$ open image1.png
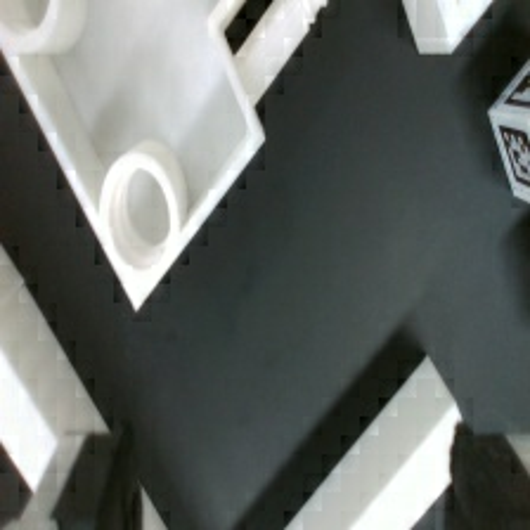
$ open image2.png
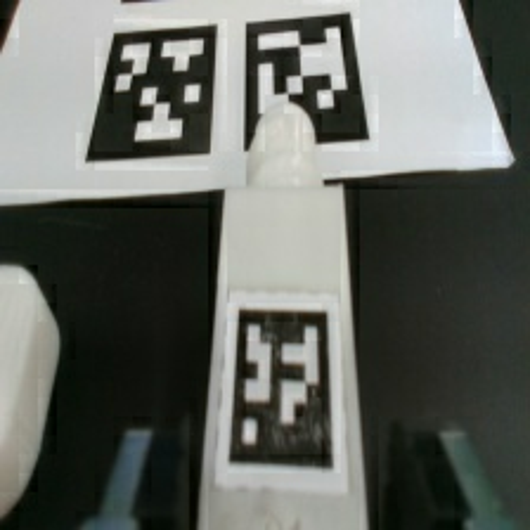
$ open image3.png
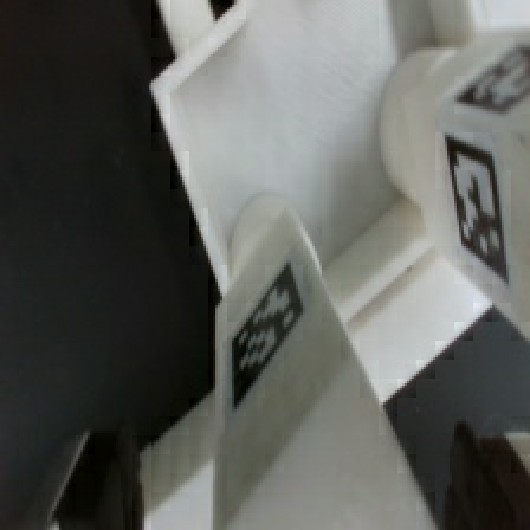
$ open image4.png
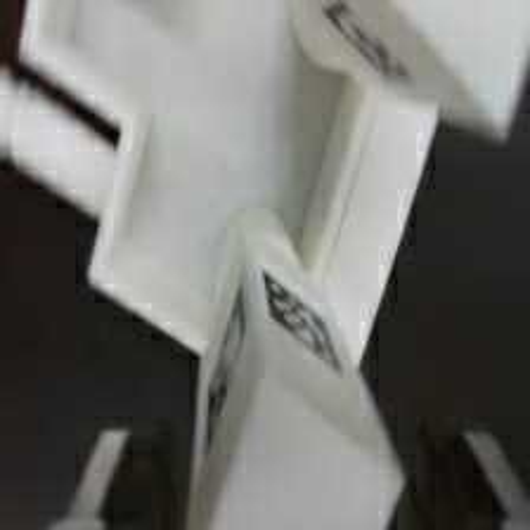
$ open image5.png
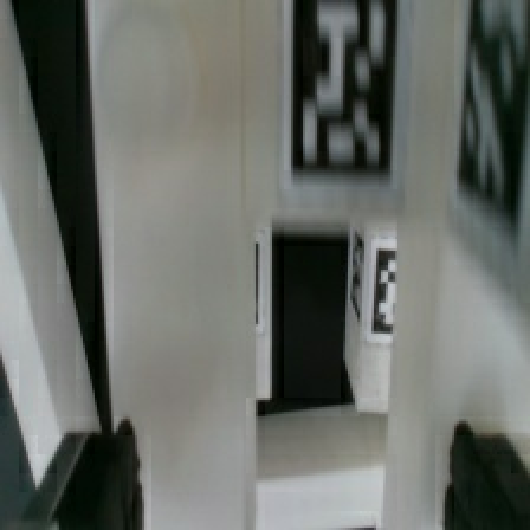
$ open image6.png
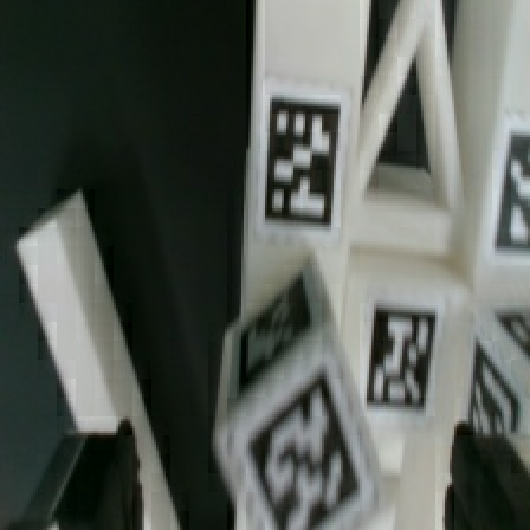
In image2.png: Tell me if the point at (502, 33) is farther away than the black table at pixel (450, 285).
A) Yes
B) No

A) Yes

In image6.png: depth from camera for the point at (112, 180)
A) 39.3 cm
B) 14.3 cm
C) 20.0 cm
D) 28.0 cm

C) 20.0 cm

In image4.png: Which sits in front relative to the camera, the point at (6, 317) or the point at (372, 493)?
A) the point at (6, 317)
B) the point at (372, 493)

B) the point at (372, 493)

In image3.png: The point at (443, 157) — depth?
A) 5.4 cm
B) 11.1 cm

B) 11.1 cm

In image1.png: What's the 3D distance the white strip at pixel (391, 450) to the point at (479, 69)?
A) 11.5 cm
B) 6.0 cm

A) 11.5 cm

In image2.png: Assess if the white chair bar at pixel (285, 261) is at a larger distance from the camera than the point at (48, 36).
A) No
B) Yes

A) No

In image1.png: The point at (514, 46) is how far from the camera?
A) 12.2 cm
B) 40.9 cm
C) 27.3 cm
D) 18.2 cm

D) 18.2 cm

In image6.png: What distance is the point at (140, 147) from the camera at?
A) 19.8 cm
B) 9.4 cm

A) 19.8 cm

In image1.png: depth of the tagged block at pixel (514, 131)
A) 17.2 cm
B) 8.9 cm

A) 17.2 cm

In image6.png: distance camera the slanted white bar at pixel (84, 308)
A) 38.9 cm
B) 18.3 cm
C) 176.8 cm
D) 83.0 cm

B) 18.3 cm

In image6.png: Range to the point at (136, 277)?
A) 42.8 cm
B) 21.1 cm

B) 21.1 cm

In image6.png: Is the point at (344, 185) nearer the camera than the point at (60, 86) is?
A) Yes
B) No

A) Yes

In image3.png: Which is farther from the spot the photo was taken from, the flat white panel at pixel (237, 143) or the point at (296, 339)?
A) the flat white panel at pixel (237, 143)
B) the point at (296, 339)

A) the flat white panel at pixel (237, 143)

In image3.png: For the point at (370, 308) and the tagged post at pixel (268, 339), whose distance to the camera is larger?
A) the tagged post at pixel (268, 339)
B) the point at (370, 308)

B) the point at (370, 308)

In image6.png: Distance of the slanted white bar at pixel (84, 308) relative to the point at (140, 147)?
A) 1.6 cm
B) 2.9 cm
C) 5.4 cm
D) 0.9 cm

C) 5.4 cm

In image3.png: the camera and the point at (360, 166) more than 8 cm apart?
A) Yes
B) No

A) Yes

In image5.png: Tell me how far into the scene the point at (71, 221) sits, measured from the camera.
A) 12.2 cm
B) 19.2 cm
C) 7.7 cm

B) 19.2 cm

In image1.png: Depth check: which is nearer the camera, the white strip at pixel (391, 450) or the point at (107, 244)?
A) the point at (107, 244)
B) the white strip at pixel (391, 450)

A) the point at (107, 244)

